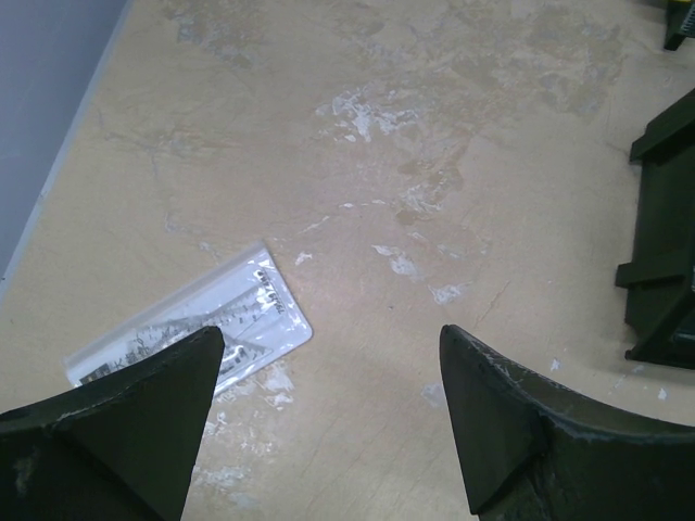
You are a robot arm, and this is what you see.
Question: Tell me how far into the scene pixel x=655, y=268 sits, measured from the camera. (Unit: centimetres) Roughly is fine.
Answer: The camera is 25 centimetres from pixel x=655, y=268.

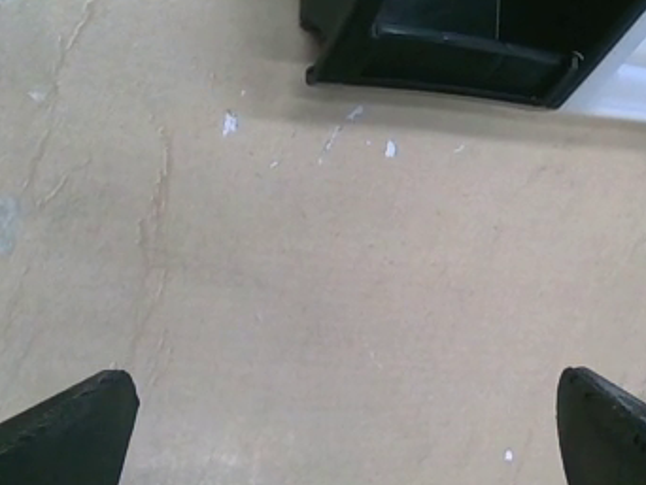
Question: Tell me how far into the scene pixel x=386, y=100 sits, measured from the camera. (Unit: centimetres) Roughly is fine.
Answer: The camera is 30 centimetres from pixel x=386, y=100.

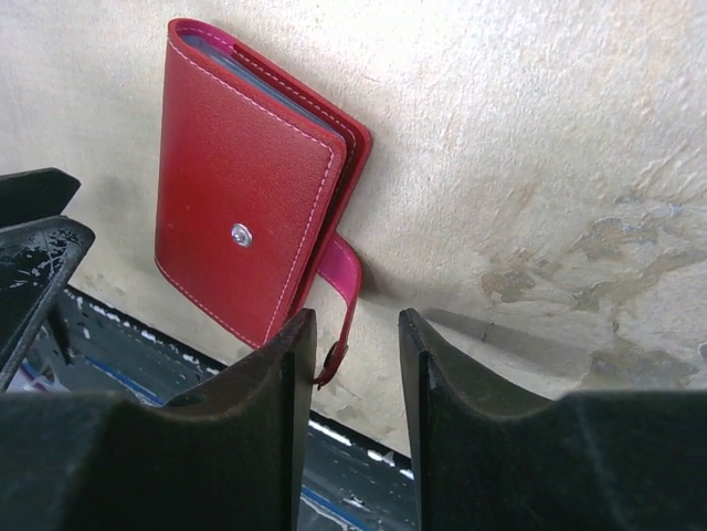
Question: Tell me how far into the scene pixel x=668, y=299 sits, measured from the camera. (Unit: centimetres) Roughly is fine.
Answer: The camera is 11 centimetres from pixel x=668, y=299.

